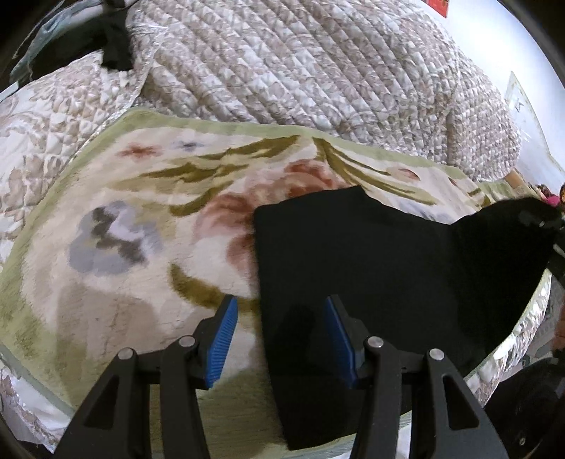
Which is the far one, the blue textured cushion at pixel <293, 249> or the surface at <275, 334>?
not in frame
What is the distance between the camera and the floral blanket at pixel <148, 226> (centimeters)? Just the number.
17.0
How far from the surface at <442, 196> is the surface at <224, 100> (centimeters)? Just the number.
50.2
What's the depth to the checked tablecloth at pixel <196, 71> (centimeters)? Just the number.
not in view
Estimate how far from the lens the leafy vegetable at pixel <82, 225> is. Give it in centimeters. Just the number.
not in this picture
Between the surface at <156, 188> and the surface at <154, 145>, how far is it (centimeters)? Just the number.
11.6
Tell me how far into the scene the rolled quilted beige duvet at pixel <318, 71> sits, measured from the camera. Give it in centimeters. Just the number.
36.4
